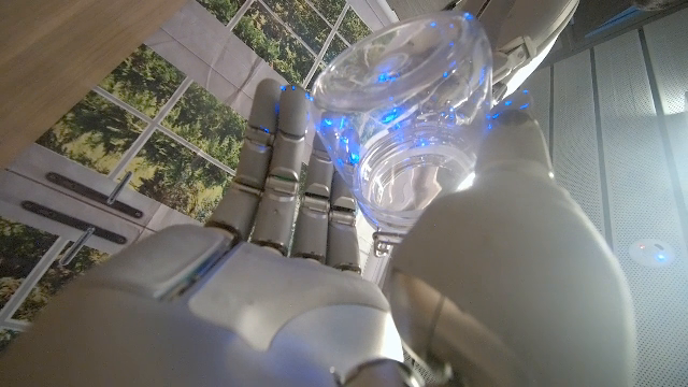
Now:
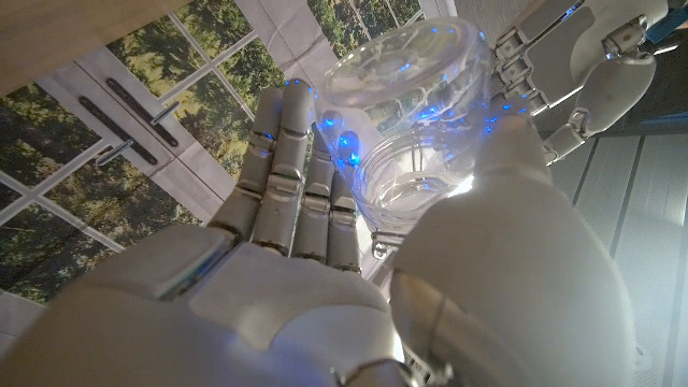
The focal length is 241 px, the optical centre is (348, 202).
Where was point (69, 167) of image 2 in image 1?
[31, 278]
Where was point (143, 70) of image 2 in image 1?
[83, 153]
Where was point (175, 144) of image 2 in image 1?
[140, 215]
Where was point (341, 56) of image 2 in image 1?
[285, 71]
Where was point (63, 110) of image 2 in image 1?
[8, 222]
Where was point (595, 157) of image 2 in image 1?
[555, 87]
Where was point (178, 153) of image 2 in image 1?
[146, 222]
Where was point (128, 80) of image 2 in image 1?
[70, 168]
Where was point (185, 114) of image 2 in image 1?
[141, 181]
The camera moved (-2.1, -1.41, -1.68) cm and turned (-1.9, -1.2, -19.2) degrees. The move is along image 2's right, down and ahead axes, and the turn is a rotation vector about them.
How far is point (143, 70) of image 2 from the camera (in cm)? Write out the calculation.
In image 1: (83, 153)
Lens distortion: small, but non-square pixels can throw off triangulation
Depth ≈ 40.9 cm
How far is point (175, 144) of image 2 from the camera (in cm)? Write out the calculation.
In image 1: (140, 215)
Lens distortion: small
With the camera's turn undone = (140, 215) rotated by (1.9, 1.2, 19.2) degrees = (156, 140)
Disparity in x = 156 - 175 = -19 px
Pixels from centre = 156 - 348 = -192 px
Depth = (focal length * move right - pixels from centre * move ahead) / disparity = (241 * (-2.1) - (-192) * (-1.68)) / (-19) = (-506.1 - 322.56) / (-19) = -828.66 / (-19) = 43.6 cm
